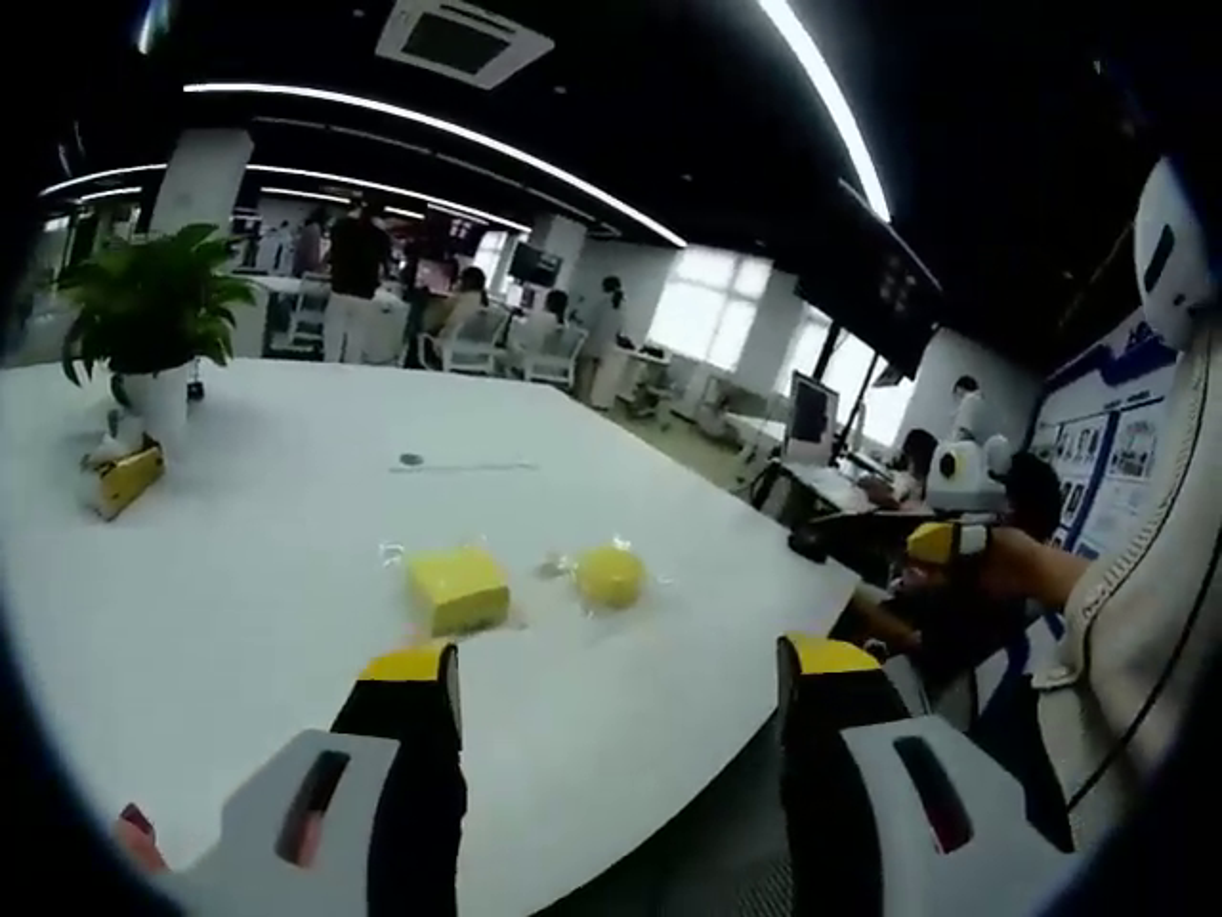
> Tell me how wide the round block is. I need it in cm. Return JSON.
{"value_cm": 8.2}
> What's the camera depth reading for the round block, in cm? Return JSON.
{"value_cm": 44.9}
